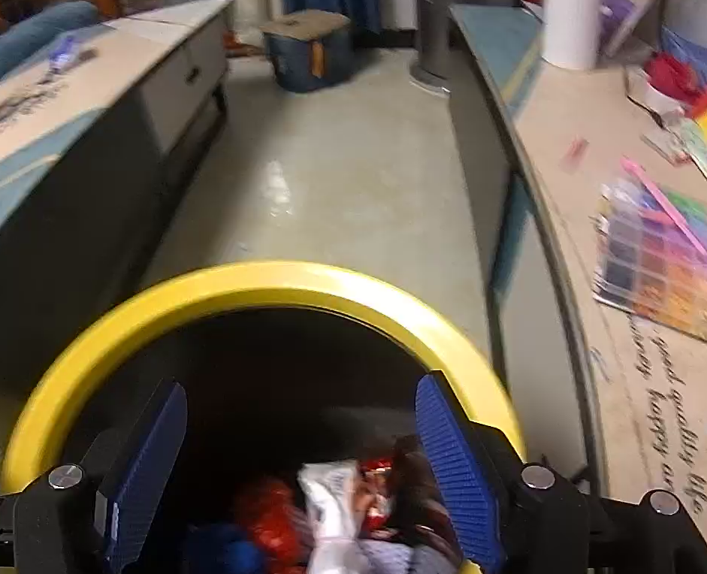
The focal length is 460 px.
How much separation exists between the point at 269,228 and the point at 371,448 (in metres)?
0.812

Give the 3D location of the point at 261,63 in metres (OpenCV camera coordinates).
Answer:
(-0.377, -0.971, 1.815)

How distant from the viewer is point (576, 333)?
0.344 meters

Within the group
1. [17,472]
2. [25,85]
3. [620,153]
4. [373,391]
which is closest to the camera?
[17,472]

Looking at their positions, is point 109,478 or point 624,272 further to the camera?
point 624,272

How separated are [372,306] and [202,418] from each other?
0.554 ft

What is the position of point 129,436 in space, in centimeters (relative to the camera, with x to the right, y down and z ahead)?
(-4.6, 3.2, 8.4)

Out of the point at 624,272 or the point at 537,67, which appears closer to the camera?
the point at 624,272

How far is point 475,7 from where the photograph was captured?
3.049 ft

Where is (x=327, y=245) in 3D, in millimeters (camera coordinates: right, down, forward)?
(-59, -95, 1051)

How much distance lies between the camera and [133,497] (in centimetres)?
7.1

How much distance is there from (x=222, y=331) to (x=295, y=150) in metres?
1.124

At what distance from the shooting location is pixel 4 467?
7.45 inches

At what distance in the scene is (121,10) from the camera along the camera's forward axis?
6.153 ft

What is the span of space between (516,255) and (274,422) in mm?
378

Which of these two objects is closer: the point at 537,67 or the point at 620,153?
the point at 620,153

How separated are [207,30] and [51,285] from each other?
0.947m

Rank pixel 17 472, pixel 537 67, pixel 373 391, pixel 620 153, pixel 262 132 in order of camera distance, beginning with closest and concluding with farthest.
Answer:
1. pixel 17 472
2. pixel 373 391
3. pixel 620 153
4. pixel 537 67
5. pixel 262 132

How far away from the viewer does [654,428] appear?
274mm

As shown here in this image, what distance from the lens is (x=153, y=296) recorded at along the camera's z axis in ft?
0.909

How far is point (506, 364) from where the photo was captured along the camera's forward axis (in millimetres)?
637

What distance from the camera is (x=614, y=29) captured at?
661 mm

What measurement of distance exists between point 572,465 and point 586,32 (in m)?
0.666
